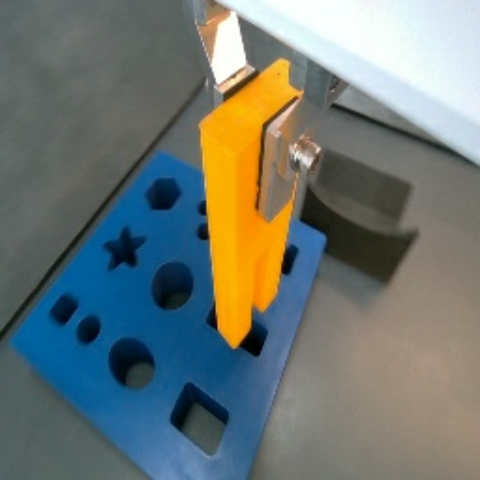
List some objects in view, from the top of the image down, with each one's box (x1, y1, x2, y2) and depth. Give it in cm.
dark gray curved bracket: [302, 152, 418, 281], 39.6 cm
blue shape sorter board: [11, 154, 324, 480], 27.0 cm

